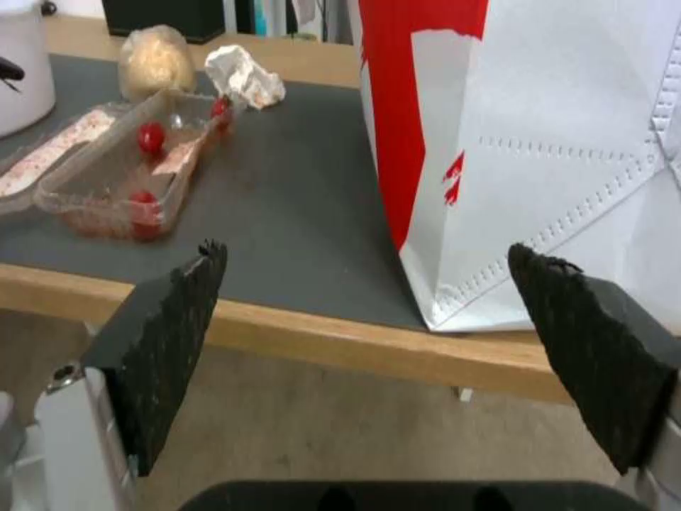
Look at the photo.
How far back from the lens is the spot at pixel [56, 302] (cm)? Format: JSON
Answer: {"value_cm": 25.8}
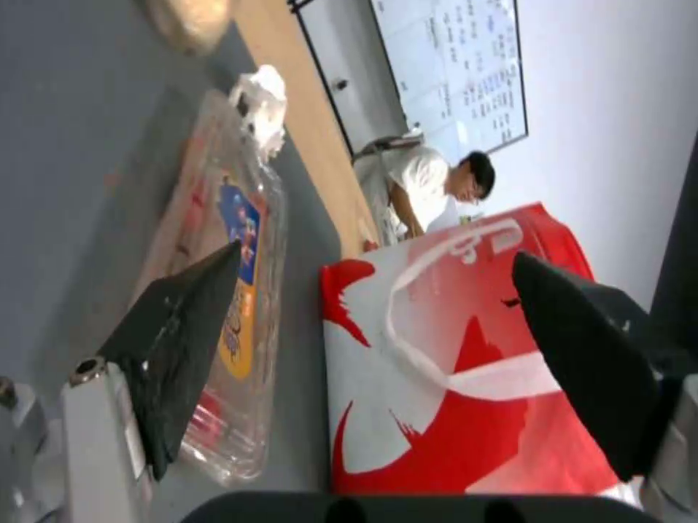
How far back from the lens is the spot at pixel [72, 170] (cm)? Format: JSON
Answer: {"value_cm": 18.6}
